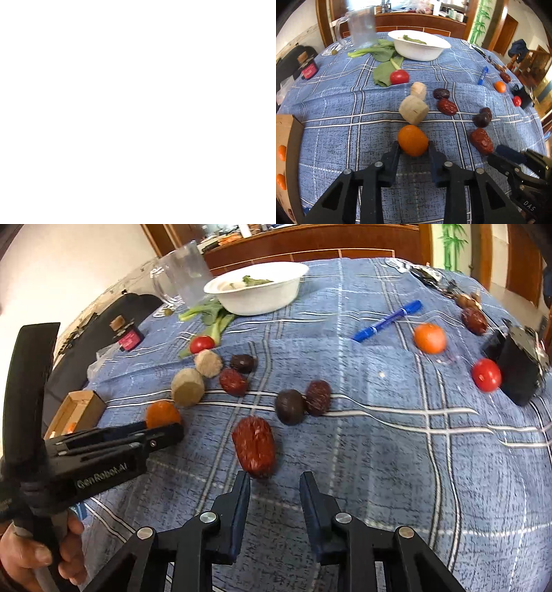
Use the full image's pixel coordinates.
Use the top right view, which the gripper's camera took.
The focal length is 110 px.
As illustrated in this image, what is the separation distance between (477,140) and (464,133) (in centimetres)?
2.5

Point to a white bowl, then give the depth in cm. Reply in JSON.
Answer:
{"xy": [418, 46], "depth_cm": 17.4}

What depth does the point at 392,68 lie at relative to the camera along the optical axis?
0.200 metres

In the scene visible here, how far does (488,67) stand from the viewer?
259mm

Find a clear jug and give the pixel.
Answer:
[360,27]

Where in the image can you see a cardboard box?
(284,155)

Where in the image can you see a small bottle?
[308,66]

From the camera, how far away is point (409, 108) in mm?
127

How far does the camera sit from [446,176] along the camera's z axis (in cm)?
6.6

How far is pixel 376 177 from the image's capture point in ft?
0.200

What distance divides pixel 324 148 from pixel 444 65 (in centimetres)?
29.3

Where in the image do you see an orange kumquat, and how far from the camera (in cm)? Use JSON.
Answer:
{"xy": [413, 142], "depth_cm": 10.3}

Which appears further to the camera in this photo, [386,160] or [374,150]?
[374,150]

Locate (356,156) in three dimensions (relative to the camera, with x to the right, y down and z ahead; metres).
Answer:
(-0.073, 0.051, 0.115)

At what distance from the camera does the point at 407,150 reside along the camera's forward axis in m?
0.104

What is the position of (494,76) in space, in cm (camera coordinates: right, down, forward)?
(25.0, -12.3, 23.9)

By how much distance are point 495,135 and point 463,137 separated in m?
0.071

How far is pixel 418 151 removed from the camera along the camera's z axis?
105 mm

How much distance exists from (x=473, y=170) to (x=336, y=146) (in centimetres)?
19.4

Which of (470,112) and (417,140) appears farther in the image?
(470,112)

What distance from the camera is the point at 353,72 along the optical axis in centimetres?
19.4

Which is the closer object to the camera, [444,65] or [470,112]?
[470,112]
